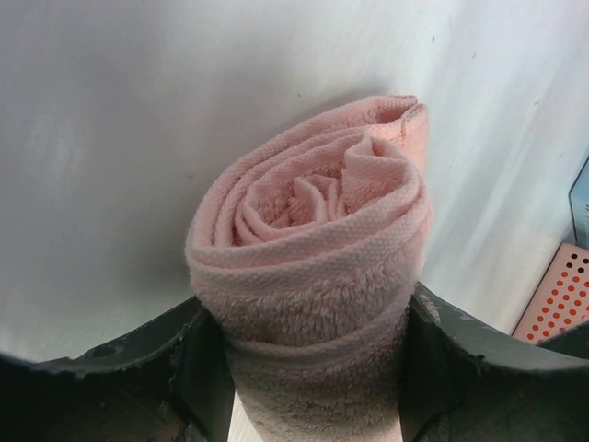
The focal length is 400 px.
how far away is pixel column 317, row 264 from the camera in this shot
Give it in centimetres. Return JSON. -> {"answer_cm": 8.8}
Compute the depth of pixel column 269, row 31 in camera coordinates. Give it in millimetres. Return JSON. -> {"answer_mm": 122}
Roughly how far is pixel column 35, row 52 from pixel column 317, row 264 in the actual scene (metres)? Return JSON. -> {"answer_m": 0.076}
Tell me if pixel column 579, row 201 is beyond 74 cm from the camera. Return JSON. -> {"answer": false}
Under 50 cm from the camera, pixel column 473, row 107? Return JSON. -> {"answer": true}
